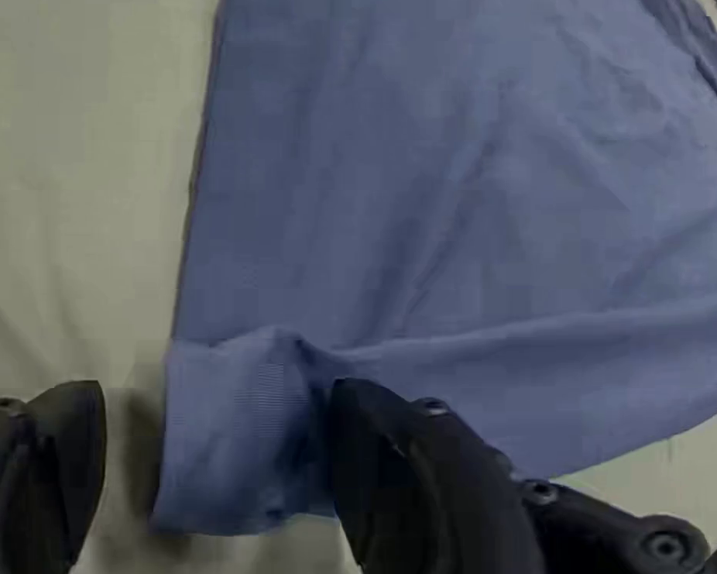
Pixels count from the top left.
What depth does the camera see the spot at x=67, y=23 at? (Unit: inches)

4.2 inches.

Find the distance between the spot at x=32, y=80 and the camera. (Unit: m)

0.099 metres.

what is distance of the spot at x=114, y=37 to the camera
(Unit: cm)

11.3 centimetres.

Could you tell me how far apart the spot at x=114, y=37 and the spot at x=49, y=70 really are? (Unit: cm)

2.6 centimetres.

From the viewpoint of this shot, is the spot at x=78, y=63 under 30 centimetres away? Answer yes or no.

Yes.

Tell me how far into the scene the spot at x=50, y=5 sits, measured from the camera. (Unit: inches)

4.1 inches.

